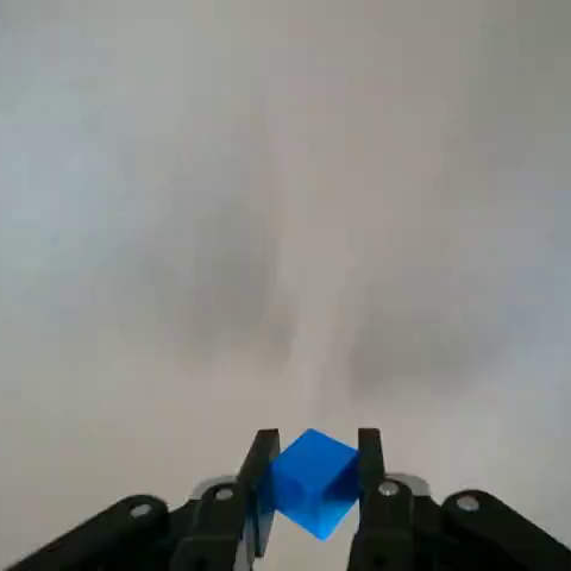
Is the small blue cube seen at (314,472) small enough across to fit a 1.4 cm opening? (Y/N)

N

